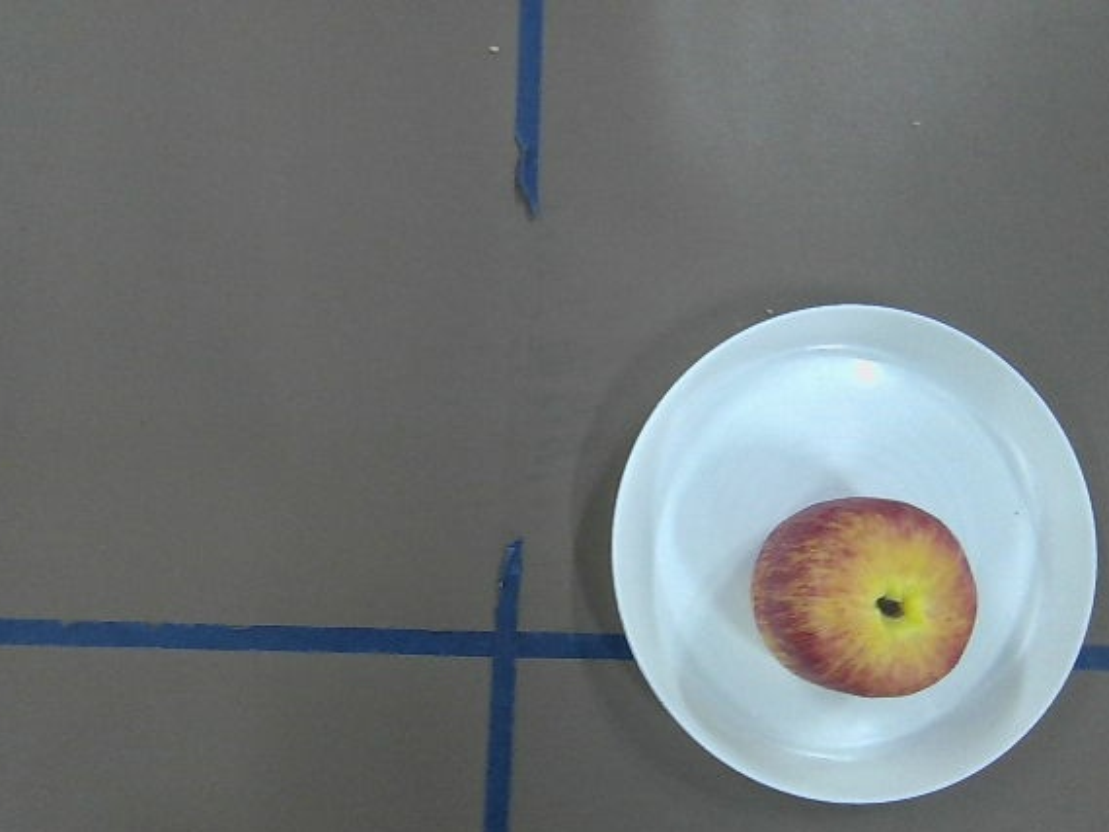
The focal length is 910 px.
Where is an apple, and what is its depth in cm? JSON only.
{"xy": [864, 583], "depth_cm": 29.3}
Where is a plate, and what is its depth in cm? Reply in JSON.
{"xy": [835, 400], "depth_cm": 35.3}
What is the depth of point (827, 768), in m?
0.34
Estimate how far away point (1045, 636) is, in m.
0.34
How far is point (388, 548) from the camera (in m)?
0.35
